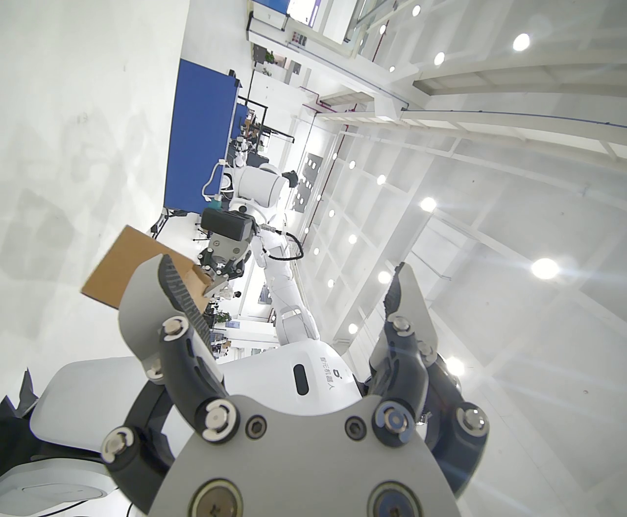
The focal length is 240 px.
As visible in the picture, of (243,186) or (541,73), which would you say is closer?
(243,186)

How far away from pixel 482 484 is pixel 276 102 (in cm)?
1009.1

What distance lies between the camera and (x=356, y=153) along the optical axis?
303.10 inches

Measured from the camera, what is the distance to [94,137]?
12.81 inches

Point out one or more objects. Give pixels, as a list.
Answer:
- carton (132, 267)

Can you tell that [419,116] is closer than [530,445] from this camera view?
No

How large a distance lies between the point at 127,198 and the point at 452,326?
4934 millimetres

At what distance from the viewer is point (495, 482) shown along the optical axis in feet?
9.800

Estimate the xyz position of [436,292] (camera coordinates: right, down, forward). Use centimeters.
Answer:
(253.6, 53.0, 449.3)

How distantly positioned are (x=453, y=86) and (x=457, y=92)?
0.172 m

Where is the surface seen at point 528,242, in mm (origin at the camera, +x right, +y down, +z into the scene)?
(3349, -333, 3335)

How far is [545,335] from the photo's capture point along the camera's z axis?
2.949m

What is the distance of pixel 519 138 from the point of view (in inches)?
139.30

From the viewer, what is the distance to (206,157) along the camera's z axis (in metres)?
1.048

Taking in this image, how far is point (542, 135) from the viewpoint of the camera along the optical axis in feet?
9.758

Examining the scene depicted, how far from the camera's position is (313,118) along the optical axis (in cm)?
813.2

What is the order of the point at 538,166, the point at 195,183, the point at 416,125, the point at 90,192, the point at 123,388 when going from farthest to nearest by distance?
the point at 416,125
the point at 538,166
the point at 195,183
the point at 123,388
the point at 90,192

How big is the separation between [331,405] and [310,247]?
875.1cm
